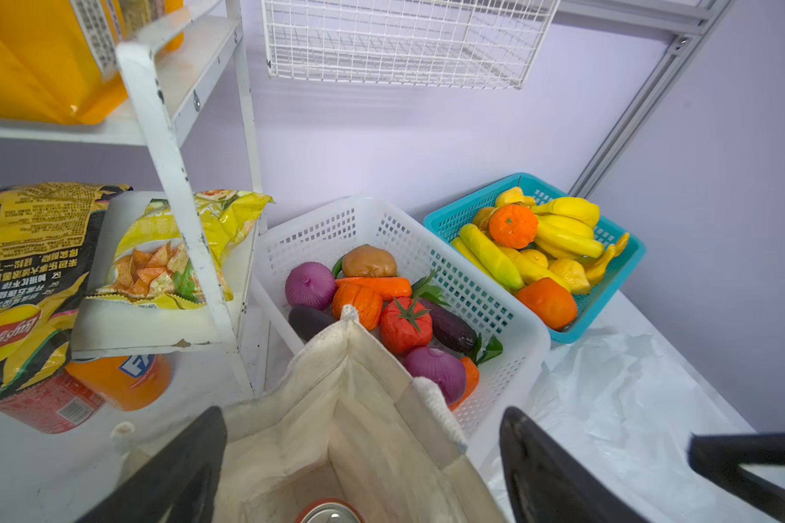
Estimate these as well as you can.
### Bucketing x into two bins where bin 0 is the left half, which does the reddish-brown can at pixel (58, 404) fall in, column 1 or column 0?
column 0

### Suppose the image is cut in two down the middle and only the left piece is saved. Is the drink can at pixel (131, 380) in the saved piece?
yes

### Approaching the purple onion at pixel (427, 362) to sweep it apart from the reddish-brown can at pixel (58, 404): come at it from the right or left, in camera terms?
left

